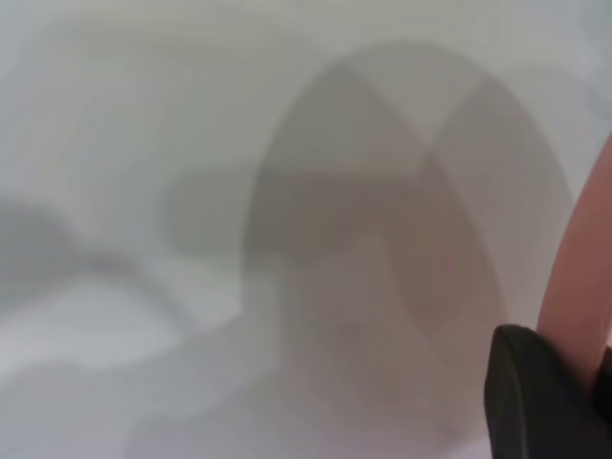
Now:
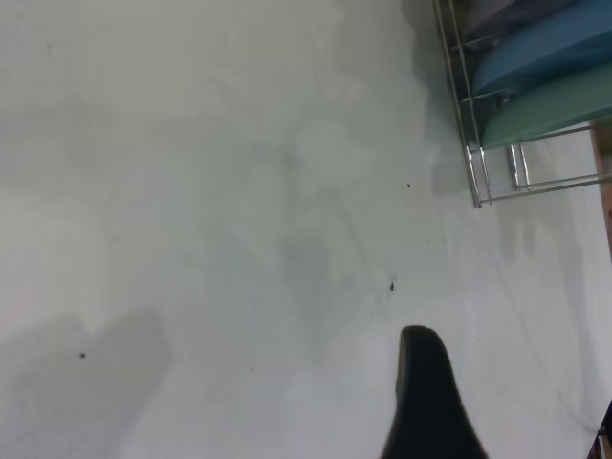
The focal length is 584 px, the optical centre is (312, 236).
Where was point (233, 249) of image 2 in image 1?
[483, 259]
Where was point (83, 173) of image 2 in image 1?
[379, 161]
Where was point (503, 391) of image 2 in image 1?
out of view
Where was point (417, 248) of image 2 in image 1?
out of view
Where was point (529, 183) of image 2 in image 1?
out of view
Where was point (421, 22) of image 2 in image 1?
out of view
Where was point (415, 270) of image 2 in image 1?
out of view
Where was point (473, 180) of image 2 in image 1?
out of view
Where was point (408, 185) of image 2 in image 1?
out of view
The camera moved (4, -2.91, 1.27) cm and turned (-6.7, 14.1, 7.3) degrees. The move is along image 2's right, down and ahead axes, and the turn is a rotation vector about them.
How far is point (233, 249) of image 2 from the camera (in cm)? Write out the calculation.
Same point in image 1: (483, 259)
Lens distortion: small
Corrected for the turn = (483, 259) rotated by (6.7, -14.1, -7.3) degrees = (332, 179)
Shift in x = 332 − 233 = 99 px
Pixels from centre = 332 − 312 = 20 px
Depth = (focal length × move right − pixels from centre × move ahead) ÷ shift = (584 × 4 − 20 × 1.27) ÷ 99 = (2336 − 25.4) ÷ 99 = 2310.6 ÷ 99 = 23.3 cm
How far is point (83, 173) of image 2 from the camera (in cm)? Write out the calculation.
Same point in image 1: (379, 161)
Lens distortion: small
Corrected for the turn = (379, 161) rotated by (6.7, -14.1, -7.3) degrees = (220, 91)
Shift in x = 220 − 83 = 137 px
Pixels from centre = 220 − 312 = -92 px
Depth = (focal length × move right − pixels from centre × move ahead) ÷ shift = (584 × 4 − (-92) × 1.27) ÷ 137 = (2336 − (-116.84)) ÷ 137 = 2452.84 ÷ 137 = 17.9 cm
